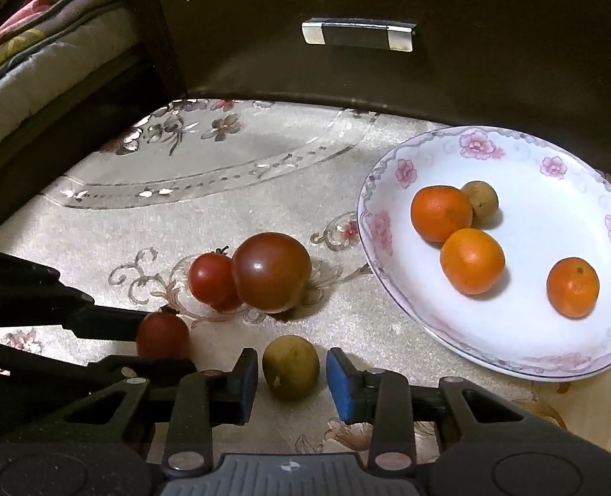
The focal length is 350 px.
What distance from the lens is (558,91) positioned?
19.3 centimetres

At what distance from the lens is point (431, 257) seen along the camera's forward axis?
18.5cm

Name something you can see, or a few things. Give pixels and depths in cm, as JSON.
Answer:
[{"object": "white flowered plate", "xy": [529, 341], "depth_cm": 14.3}, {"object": "small brown-green round fruit", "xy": [292, 367], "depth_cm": 13.4}]

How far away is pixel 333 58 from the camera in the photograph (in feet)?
0.904

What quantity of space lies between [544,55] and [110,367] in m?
0.319

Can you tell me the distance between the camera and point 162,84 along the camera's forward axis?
0.389 meters

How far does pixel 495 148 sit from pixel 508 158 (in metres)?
0.012

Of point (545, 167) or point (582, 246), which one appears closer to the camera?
point (582, 246)

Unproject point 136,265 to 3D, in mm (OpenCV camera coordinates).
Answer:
(-119, 11, 229)

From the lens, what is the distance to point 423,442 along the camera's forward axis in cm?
12.1

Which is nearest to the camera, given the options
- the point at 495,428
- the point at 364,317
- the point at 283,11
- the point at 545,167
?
the point at 495,428

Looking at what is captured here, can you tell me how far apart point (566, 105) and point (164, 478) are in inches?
12.06

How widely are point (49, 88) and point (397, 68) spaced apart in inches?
13.92

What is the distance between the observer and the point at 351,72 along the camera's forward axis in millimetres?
278

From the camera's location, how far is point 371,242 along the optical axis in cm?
17.2

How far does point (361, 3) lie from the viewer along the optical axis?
22.5 centimetres

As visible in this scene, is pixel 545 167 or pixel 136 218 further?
pixel 136 218

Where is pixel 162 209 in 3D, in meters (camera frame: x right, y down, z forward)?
(-0.114, -0.032, 0.265)
